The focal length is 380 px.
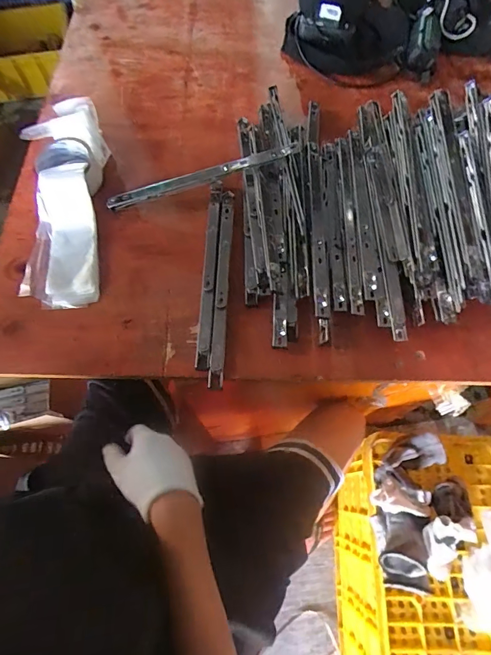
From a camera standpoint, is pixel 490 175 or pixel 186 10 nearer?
pixel 490 175

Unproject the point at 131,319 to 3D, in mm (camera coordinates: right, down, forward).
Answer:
(-158, -11, 532)

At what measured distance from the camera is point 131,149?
0.67m

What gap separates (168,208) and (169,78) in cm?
29.5

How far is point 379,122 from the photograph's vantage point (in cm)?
59.3

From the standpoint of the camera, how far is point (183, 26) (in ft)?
2.62

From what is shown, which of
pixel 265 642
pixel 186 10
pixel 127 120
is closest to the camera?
pixel 265 642

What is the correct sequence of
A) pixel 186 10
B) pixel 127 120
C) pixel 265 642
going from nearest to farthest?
1. pixel 265 642
2. pixel 127 120
3. pixel 186 10

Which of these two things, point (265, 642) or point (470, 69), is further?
point (470, 69)

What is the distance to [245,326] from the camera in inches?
20.56

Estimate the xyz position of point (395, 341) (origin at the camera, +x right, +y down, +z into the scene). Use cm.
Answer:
(19.5, 1.8, 50.0)

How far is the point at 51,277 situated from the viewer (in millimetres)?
538

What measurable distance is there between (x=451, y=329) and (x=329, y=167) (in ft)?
1.01

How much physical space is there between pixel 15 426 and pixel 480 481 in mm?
882

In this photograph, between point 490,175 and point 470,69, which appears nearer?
point 490,175

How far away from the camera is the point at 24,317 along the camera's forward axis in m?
0.52

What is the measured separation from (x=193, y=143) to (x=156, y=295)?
302mm

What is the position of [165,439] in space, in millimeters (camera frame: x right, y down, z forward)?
(-96, 134, 459)

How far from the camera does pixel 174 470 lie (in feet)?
1.38

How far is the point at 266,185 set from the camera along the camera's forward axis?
580mm

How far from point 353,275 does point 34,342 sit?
436 millimetres

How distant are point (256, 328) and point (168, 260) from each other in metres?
0.17

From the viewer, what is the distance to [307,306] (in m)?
0.52
